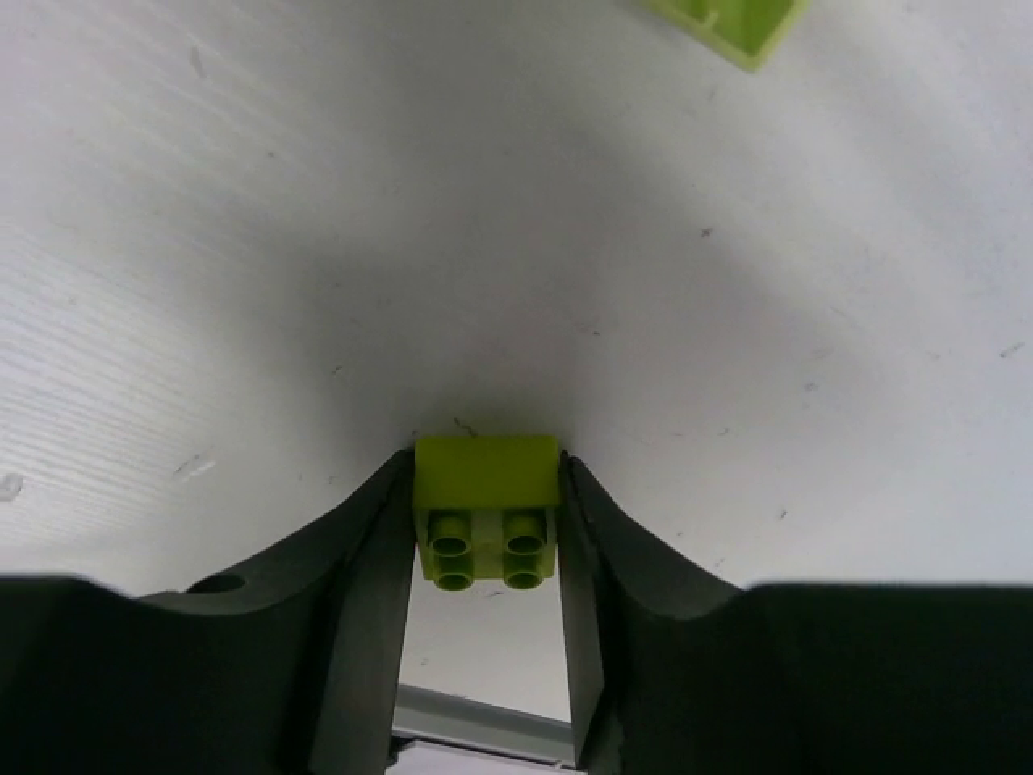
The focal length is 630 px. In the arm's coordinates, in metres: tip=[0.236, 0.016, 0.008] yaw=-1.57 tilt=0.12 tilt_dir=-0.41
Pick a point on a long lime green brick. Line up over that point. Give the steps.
Long lime green brick: at (486, 493)
Spot straight below the gripper: (490, 467)
Error right in the image ≈ -0.001 m
Error up in the image ≈ 0.008 m (measured in the arm's xy plane; from this camera angle, the point appears below the landing spot)
Image right, in the arm's axes = (cos(yaw), sin(yaw)) = (cos(-1.57), sin(-1.57)) = (0.001, -1.000)
Image up, in the arm's axes = (-sin(yaw), cos(yaw)) = (1.000, 0.001)
Move = error right × image right + error up × image up = -0.001 × (0.001, -1.000) + 0.008 × (1.000, 0.001) = (0.008, 0.001) m
Goal = tip + move = (0.236, 0.016) + (0.008, 0.001) = (0.244, 0.017) m
Distance to move = √(0.008² + 0.001²) = 0.008 m
Lined up before moving (within 0.02 m)? 0.008 < 0.02, so yes
